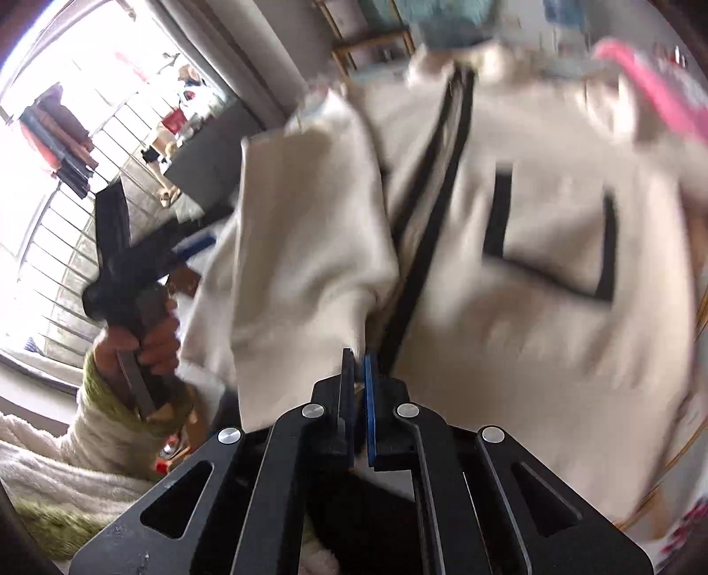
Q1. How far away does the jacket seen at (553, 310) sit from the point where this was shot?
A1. In this image, the depth of the jacket seen at (553, 310) is roughly 14.7 centimetres.

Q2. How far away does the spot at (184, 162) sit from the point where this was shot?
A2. In this image, the depth of the spot at (184, 162) is roughly 103.2 centimetres.

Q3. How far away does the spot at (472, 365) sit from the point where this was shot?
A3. In this image, the depth of the spot at (472, 365) is roughly 15.3 centimetres.

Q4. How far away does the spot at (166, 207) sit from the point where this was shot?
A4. In this image, the depth of the spot at (166, 207) is roughly 171.5 centimetres.

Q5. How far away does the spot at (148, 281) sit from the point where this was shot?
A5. In this image, the depth of the spot at (148, 281) is roughly 14.9 centimetres.

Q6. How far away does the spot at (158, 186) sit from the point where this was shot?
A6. In this image, the depth of the spot at (158, 186) is roughly 172.0 centimetres.

